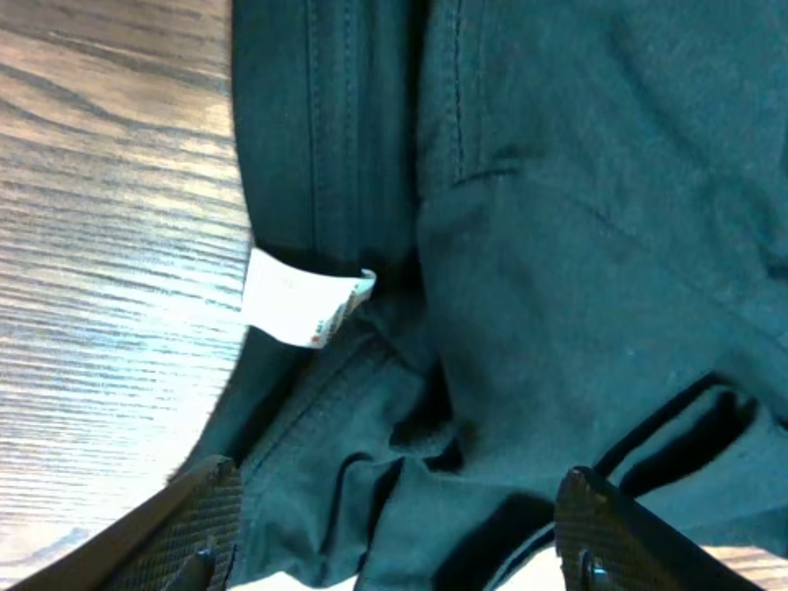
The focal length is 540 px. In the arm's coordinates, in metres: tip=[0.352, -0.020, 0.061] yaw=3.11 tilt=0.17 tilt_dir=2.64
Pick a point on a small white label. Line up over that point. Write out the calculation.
Small white label: pixel (299, 302)
Where the gripper would land: (365, 302)
Offset right in the image ~ -0.018 m
Offset up in the image ~ 0.001 m
Image right, in the arm's axes = (cos(yaw), sin(yaw)) = (cos(3.11), sin(3.11)) = (-1.000, 0.032)
Image up, in the arm's axes = (-sin(yaw), cos(yaw)) = (-0.032, -1.000)
Move = offset right * image right + offset up * image up = -0.018 * (-1.000, 0.032) + 0.001 * (-0.032, -1.000) = (0.018, -0.002) m
Goal = tip + move = (0.352, -0.020) + (0.018, -0.002) = (0.370, -0.022) m
Length of the move = sqrt(0.018**2 + (-0.002)**2) = 0.018 m
Lined up already (within 0.02 m)? 0.018 < 0.02, so yes
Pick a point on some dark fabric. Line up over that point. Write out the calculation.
Dark fabric: pixel (614, 174)
Where the gripper would land: (365, 302)
Offset right in the image ~ 0.068 m
Offset up in the image ~ 0.034 m
Image right, in the arm's axes = (cos(yaw), sin(yaw)) = (cos(3.11), sin(3.11)) = (-1.000, 0.032)
Image up, in the arm's axes = (-sin(yaw), cos(yaw)) = (-0.032, -1.000)
Move = offset right * image right + offset up * image up = 0.068 * (-1.000, 0.032) + 0.034 * (-0.032, -1.000) = (-0.069, -0.032) m
Goal = tip + move = (0.352, -0.020) + (-0.069, -0.032) = (0.283, -0.052) m
Length of the move = sqrt((-0.069)**2 + (-0.032)**2) = 0.076 m
Lined up already (within 0.02 m)? 0.076 >= 0.02, so no
